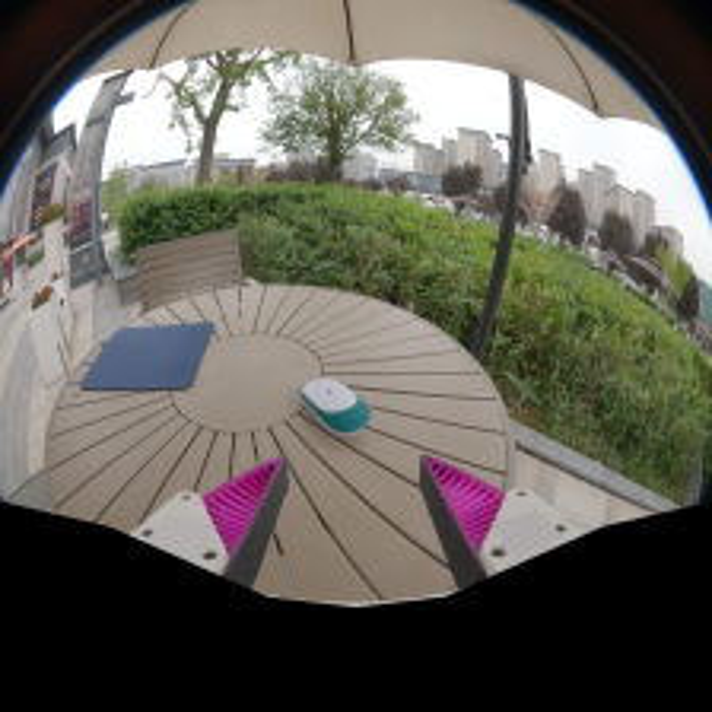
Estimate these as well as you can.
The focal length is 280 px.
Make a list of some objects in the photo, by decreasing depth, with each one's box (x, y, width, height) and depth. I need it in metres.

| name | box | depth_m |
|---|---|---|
| wooden slatted chair | [137, 229, 108, 83] | 0.895 |
| dark blue mouse pad | [79, 321, 134, 70] | 0.395 |
| white and teal computer mouse | [302, 378, 70, 57] | 0.317 |

